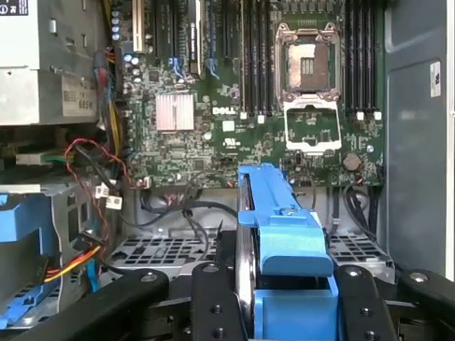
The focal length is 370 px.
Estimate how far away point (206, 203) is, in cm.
44.8
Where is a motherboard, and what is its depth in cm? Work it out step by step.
Pixel: (249, 44)
Opposite edges: (120, 62), (382, 57)
Span in the image = √((382 - 120)² + (62 - 57)²) = 262 px
True span ≈ 31.2 cm
Depth = focal length × true span / span in the image = 370 × 31.2 / 262 = 44.1 cm
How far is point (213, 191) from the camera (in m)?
0.455
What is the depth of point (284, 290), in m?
0.098
